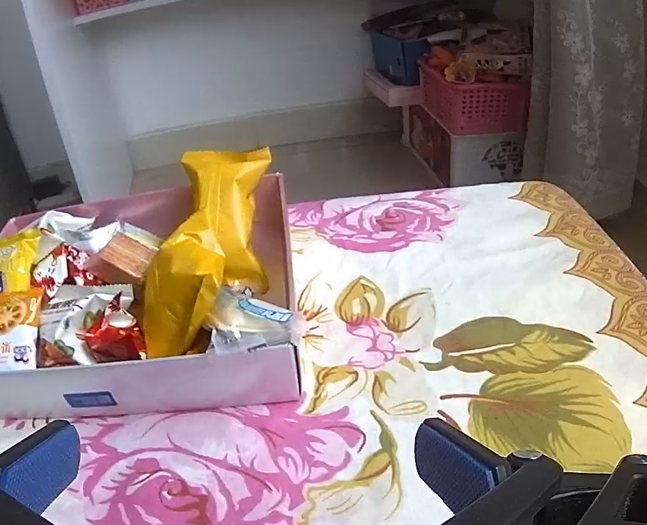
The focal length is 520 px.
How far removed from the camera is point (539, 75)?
2.637 ft

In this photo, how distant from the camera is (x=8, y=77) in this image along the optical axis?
99.5 cm

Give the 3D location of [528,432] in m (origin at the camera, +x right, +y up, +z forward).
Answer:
(0.120, -0.094, 0.270)

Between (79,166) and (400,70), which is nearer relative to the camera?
(79,166)

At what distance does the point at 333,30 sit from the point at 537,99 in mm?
558

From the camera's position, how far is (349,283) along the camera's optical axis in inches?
15.03

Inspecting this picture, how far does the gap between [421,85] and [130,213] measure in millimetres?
818

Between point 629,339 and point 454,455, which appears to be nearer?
point 454,455

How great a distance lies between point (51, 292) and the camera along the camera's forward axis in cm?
33.1

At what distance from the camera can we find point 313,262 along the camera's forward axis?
40.4cm

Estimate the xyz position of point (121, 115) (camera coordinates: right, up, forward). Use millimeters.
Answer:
(-486, 370, 1179)

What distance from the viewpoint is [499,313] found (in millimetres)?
347

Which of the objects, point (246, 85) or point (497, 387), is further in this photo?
point (246, 85)

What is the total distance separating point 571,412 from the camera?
0.278 metres

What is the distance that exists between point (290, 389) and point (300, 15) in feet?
3.527

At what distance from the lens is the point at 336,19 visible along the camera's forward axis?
116.0cm

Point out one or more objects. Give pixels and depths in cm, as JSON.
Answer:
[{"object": "yellow biscuit pack", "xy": [1, 278], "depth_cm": 32.6}, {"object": "orange cracker pack", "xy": [11, 314], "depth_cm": 29.6}, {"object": "shallow pink-and-white box", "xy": [178, 382], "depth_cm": 27.5}]

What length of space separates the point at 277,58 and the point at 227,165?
2.983 ft
